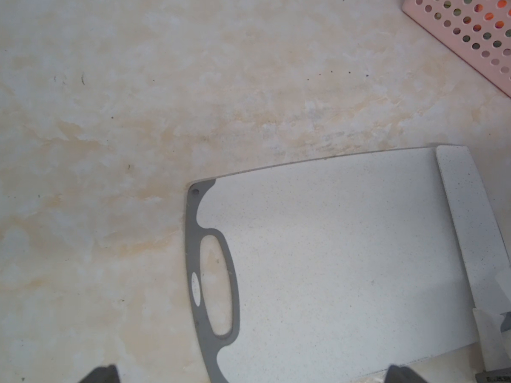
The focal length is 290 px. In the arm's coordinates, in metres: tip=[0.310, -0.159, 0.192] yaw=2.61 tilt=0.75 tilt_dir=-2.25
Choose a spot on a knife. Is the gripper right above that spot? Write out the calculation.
Knife: pixel (466, 216)
Going straight down, the gripper lands at: (212, 319)
Error right in the picture ≈ 0.275 m
Error up in the picture ≈ 0.097 m
Picture right, in the arm's axes = (cos(yaw), sin(yaw)) = (cos(2.61), sin(2.61)) = (-0.862, 0.507)
Picture up, in the arm's axes = (-sin(yaw), cos(yaw)) = (-0.507, -0.862)
Move = error right × picture right + error up × picture up = 0.275 × (-0.862, 0.507) + 0.097 × (-0.507, -0.862) = (-0.286, 0.056) m
Goal = tip + move = (0.310, -0.159) + (-0.286, 0.056) = (0.024, -0.103) m
Distance to move = √((-0.286)² + 0.056²) = 0.291 m
Lined up (within 0.02 m)? 0.291 ≥ 0.02, so no
